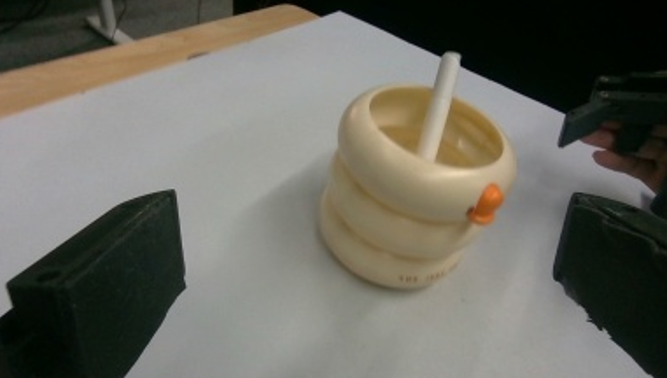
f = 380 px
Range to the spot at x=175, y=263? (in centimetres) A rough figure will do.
8 centimetres
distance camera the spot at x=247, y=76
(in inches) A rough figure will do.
16 inches
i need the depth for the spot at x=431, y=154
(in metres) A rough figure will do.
0.23 metres
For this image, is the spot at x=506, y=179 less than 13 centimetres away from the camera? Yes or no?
no
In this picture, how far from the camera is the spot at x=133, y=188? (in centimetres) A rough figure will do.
27 centimetres
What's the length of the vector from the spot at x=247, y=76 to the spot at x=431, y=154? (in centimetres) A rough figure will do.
25 centimetres
